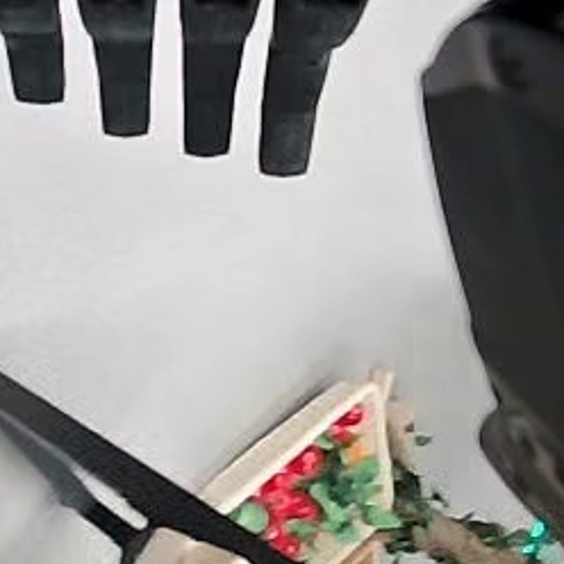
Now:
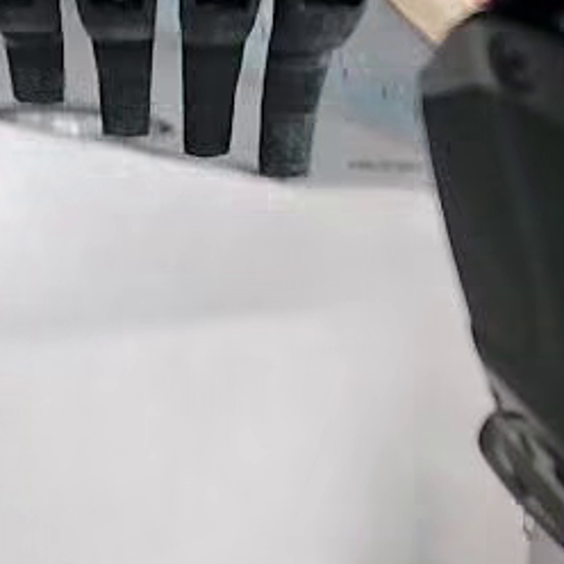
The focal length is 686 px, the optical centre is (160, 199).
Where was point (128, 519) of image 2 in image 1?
[258, 179]
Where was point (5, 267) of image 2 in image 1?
out of view
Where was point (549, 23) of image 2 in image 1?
on the gripper
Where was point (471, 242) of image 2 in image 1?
on the gripper
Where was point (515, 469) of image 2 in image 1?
on the gripper
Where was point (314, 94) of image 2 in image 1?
on the gripper
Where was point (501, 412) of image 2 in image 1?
on the gripper
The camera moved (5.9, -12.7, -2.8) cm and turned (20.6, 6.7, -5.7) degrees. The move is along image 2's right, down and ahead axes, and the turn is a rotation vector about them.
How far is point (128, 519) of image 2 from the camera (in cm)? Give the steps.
Same point in image 1: (258, 179)
Lens distortion: small
Without the rotation = (258, 179) rotated by (-20.6, -6.7, 5.7) degrees = (168, 440)
Shift in y = 440 - 519 = -79 px
Pixels from centre = 440 - 199 = 241 px
Depth = (focal length × move down - pixels from centre × move ahead) / shift = (686 × (-12.7) - 241 × (-2.8)) / (-79) = (-8712.2 - (-674.8)) / (-79) = -8037.4 / (-79) = 101.7 cm
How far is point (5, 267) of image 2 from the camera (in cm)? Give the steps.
Same point in image 1: out of view, so can't triangulate
Depth by eye ≈ 81.7 cm
